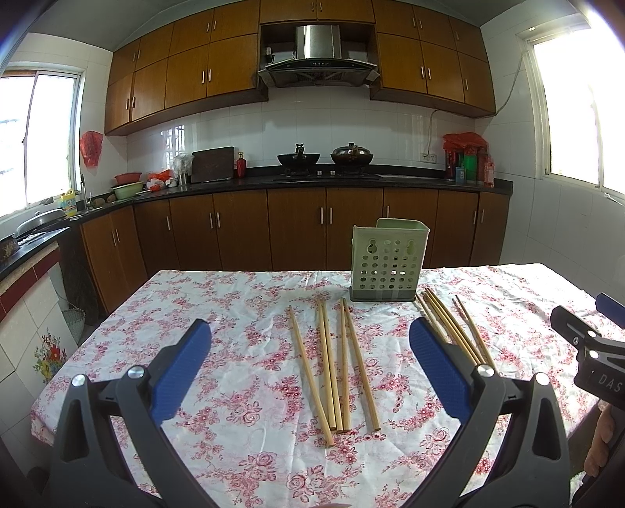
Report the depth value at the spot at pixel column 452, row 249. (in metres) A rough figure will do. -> It's 1.62m away.
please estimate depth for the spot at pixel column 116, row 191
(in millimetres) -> It's about 1692mm away.
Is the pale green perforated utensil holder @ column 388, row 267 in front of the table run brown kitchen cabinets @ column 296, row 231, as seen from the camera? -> yes
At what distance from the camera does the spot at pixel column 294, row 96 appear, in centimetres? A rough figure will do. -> I'd say 176cm.
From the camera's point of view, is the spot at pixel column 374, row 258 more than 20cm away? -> yes
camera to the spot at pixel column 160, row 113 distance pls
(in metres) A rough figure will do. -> 1.50m or so.
